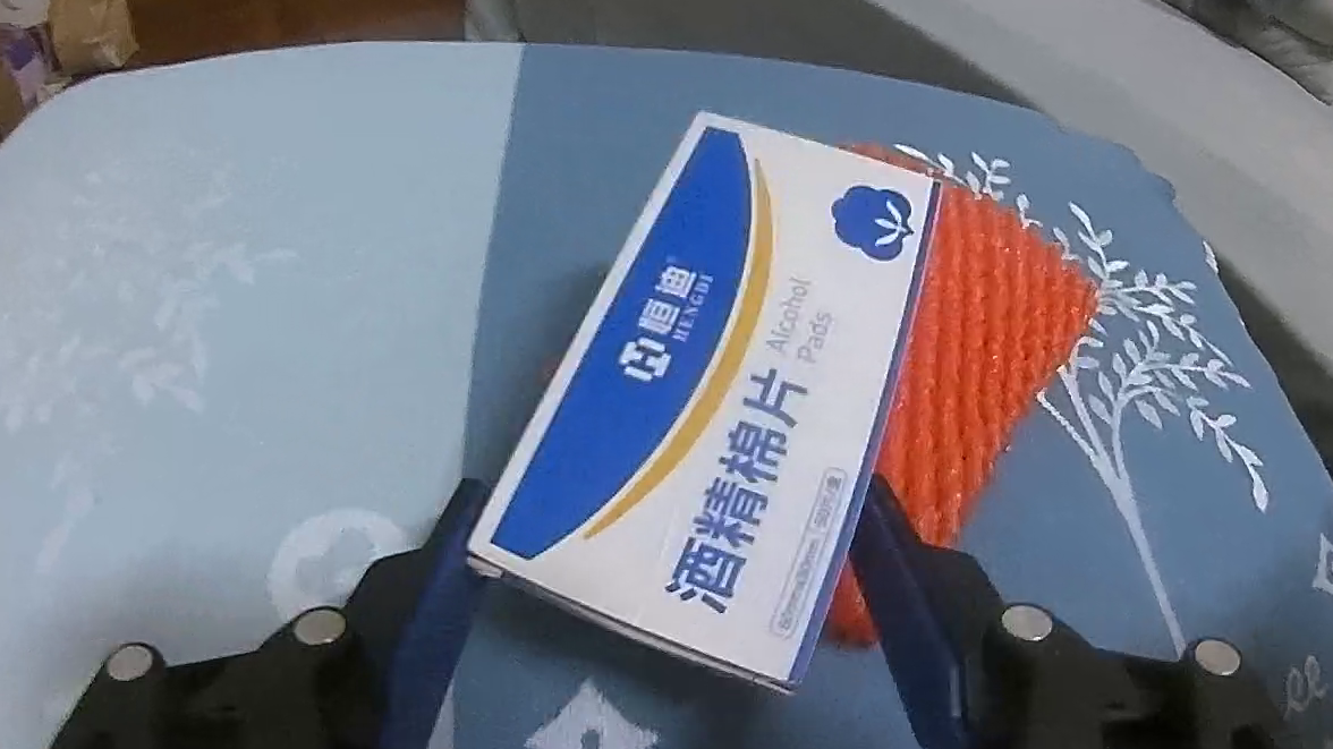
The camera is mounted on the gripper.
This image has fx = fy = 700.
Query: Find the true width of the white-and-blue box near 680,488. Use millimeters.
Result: 55mm
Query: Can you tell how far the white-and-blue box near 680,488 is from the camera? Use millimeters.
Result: 105mm
